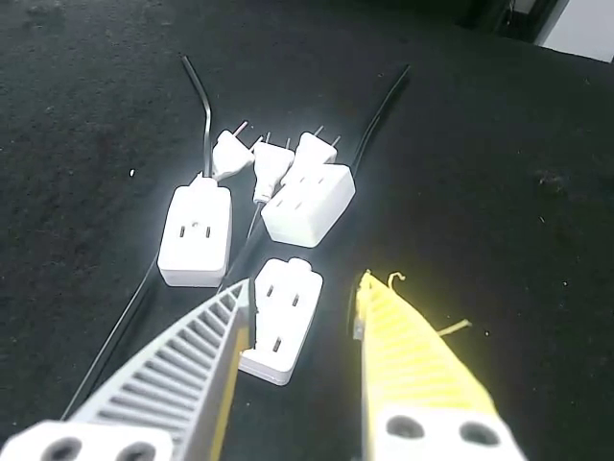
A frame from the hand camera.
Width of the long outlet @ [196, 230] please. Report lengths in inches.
approximately 1.2 inches

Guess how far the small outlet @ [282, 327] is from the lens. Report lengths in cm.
approximately 17.6 centimeters

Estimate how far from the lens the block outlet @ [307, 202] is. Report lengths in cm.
approximately 20.9 centimeters

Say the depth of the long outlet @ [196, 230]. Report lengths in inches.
approximately 8.0 inches

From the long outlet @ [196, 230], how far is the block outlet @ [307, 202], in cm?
approximately 5.4 centimeters

